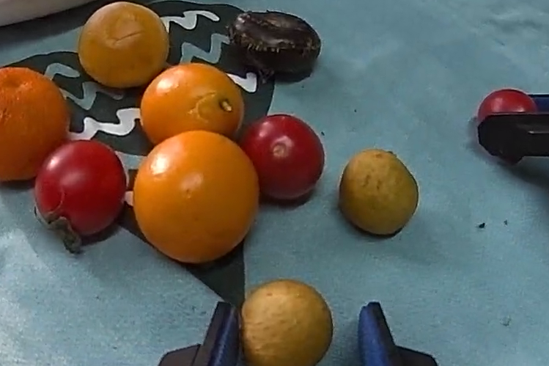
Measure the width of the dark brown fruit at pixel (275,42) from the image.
4.1 centimeters

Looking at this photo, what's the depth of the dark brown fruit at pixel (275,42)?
18.7 centimeters

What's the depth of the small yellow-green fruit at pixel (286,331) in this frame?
10.9 centimeters

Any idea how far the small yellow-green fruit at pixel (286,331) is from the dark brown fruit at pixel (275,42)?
12.8 centimeters

